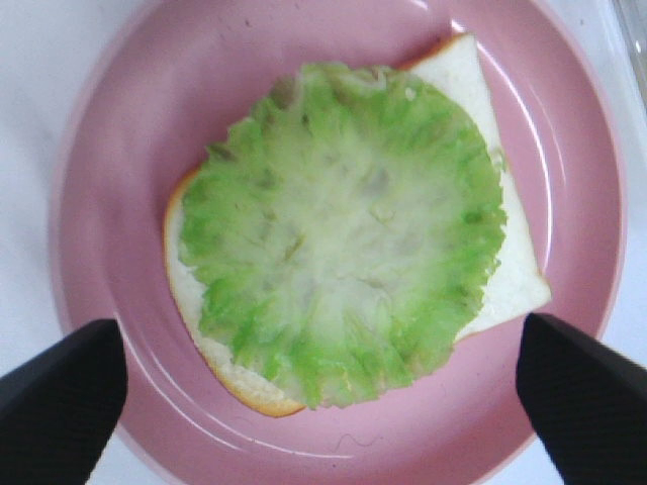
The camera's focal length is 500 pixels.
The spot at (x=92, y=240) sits 160 mm from the camera.
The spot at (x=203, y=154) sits 176 mm from the camera.
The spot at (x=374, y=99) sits 162 mm from the camera.
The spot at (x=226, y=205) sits 158 mm from the camera.
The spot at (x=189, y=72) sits 169 mm from the camera.
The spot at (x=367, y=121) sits 164 mm from the camera.
